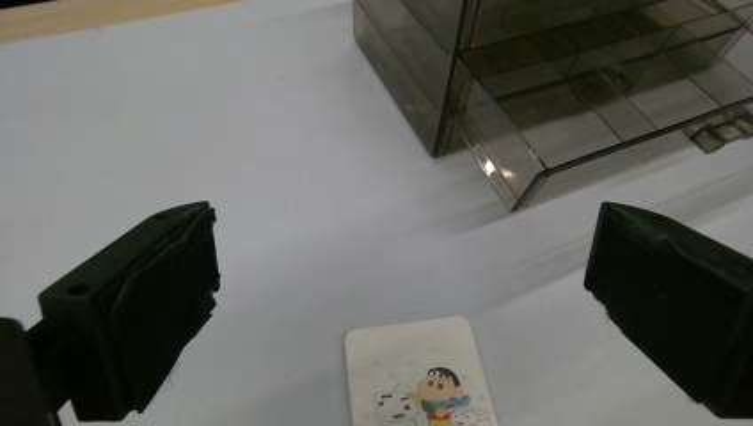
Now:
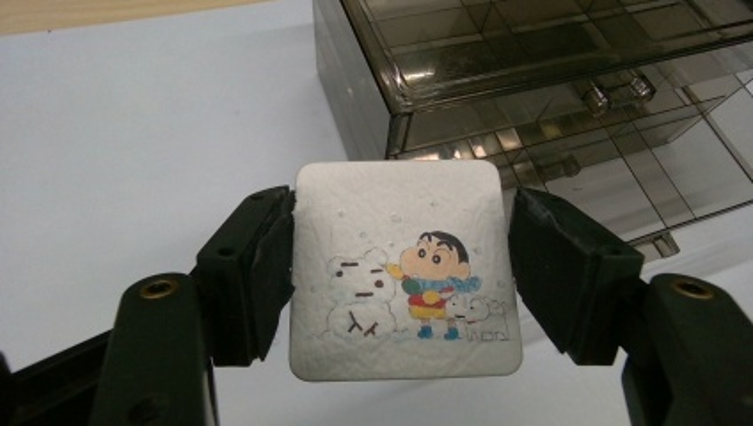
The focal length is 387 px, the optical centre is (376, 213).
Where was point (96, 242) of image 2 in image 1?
[158, 195]
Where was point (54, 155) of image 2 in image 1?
[110, 125]
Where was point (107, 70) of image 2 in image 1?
[154, 54]
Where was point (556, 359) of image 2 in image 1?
hidden
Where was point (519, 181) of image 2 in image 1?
[569, 109]
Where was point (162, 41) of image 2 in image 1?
[203, 28]
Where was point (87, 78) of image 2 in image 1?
[136, 62]
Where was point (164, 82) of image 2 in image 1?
[209, 59]
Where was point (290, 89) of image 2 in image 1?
[330, 55]
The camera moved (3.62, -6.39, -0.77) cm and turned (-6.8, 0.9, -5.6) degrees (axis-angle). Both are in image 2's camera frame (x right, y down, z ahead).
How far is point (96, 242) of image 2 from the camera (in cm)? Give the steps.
Match in image 1: (158, 195)
Lens distortion: small
Corrected for the turn = (158, 195) rotated by (6.8, -0.9, 5.6) degrees = (151, 126)
Shift in y = 126 - 242 = -116 px
Pixels from centre = 126 - 213 = -87 px
Depth = (focal length * move down - pixels from centre * move ahead) / shift = (387 * (-6.39) - (-87) * (-0.77)) / (-116) = (-2472.93 - 66.99) / (-116) = -2539.92 / (-116) = 21.9 cm
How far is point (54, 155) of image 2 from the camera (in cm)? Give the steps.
Match in image 1: (110, 125)
Lens distortion: small
Corrected for the turn = (110, 125) rotated by (6.8, -0.9, 5.6) degrees = (103, 46)
Shift in y = 46 - 155 = -109 px
Pixels from centre = 46 - 213 = -167 px
Depth = (focal length * move down - pixels from centre * move ahead) / shift = (387 * (-6.39) - (-167) * (-0.77)) / (-109) = (-2472.93 - 128.59) / (-109) = -2601.52 / (-109) = 23.9 cm
